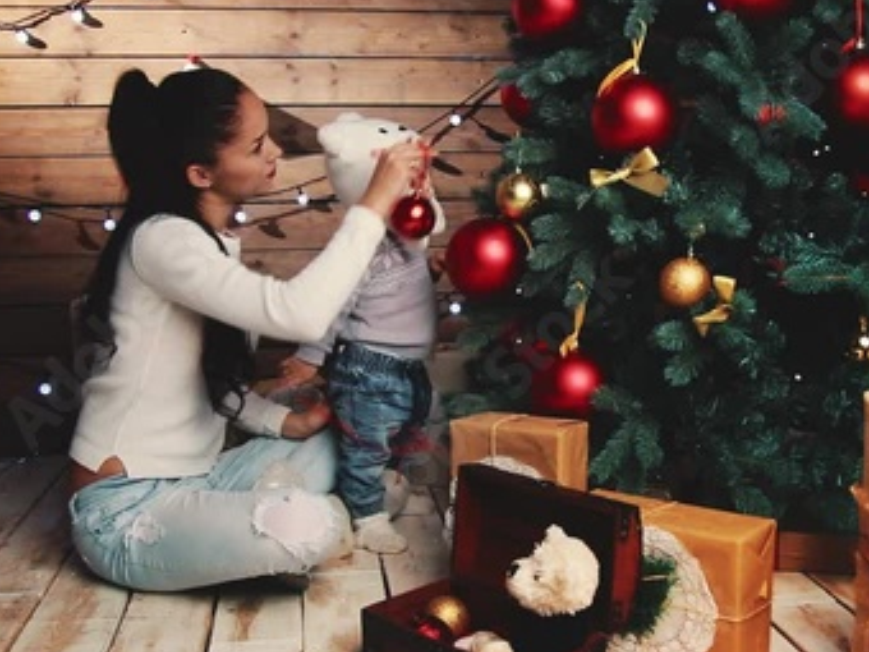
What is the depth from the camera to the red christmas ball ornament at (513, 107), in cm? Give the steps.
Opposite edges: (501, 87), (528, 118)
Real span parallel to the image plane ≈ 8.3 cm
Apparent span = sqrt((528 - 501)^2 + (118 - 87)^2) = 41 px
Focal length ≈ 1070 px
Distance from the camera = focal length * real span / apparent span = 1070 * 8.3 / 41 = 216.6 cm
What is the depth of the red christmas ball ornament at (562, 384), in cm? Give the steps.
Opposite edges: (533, 384), (599, 384)
Real span parallel to the image plane ≈ 12.0 cm
Apparent span = 599 - 533 = 66 px
Distance from the camera = focal length * real span / apparent span = 1070 * 12.0 / 66 = 194.5 cm
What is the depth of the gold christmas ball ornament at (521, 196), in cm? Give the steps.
Opposite edges: (518, 172), (518, 220)
Real span parallel to the image plane ≈ 8.9 cm
Apparent span = 220 - 172 = 48 px
Distance from the camera = focal length * real span / apparent span = 1070 * 8.9 / 48 = 198.4 cm
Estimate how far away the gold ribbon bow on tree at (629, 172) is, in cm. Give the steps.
Opposite edges: (589, 180), (668, 181)
Real span parallel to the image plane ≈ 13.5 cm
Apparent span = sqrt((668 - 589)^2 + (181 - 180)^2) = 79 px
Distance from the camera = focal length * real span / apparent span = 1070 * 13.5 / 79 = 182.8 cm
